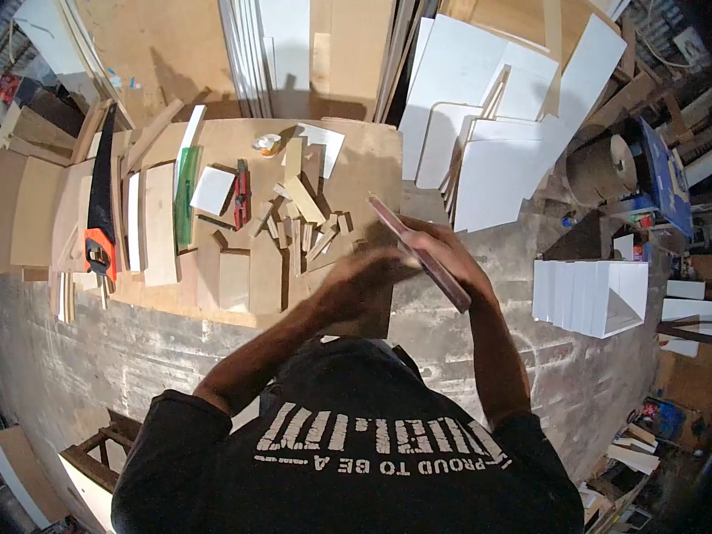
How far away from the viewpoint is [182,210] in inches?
22.87

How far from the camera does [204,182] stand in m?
0.574

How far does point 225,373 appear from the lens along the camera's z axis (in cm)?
33.0

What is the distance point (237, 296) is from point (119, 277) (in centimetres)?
37.5

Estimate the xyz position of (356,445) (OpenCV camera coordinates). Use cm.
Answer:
(0.2, 16.7, 21.7)

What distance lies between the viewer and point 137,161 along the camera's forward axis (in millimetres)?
551

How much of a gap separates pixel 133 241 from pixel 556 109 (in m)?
1.811

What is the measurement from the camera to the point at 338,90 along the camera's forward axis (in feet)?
3.324

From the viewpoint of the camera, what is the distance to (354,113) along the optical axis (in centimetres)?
111.1

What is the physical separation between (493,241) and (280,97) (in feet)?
4.642

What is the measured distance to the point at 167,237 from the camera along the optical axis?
21.81 inches

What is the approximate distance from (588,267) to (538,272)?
0.447 m

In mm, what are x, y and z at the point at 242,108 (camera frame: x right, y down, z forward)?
(-544, -767, 1084)

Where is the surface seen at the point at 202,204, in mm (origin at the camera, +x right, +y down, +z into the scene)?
(-369, -151, 574)

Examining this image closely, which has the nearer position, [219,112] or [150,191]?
[150,191]

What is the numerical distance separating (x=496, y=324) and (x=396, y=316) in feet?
3.779

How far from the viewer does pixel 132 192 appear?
1.719ft

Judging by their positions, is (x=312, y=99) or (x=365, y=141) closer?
(x=365, y=141)

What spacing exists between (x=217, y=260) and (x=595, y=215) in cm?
250.4

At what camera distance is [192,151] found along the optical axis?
58.3 centimetres
